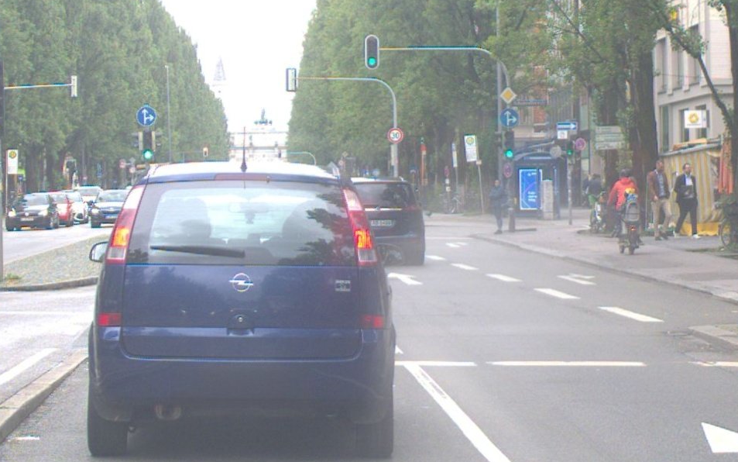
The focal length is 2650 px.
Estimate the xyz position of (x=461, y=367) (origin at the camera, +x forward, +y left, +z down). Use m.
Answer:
(21.91, -0.76, 1.11)

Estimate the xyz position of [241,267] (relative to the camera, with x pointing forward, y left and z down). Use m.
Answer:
(13.77, 0.66, 0.19)

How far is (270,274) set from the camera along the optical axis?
13.7 meters

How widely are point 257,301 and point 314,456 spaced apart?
41.9 inches

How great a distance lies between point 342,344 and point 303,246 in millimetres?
768

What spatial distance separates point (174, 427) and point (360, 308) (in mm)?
1280

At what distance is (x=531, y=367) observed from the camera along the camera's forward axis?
21860 mm

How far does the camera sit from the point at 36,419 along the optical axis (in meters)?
15.9

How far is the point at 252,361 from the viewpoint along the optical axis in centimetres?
1363

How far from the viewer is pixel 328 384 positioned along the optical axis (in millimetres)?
13603

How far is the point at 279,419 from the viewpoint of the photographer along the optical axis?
46.7ft

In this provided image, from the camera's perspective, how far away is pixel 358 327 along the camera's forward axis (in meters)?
13.7

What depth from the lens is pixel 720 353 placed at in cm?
2362

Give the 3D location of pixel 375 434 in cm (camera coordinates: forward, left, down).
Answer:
(1421, -4, 108)

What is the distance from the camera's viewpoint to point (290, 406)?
44.2 feet
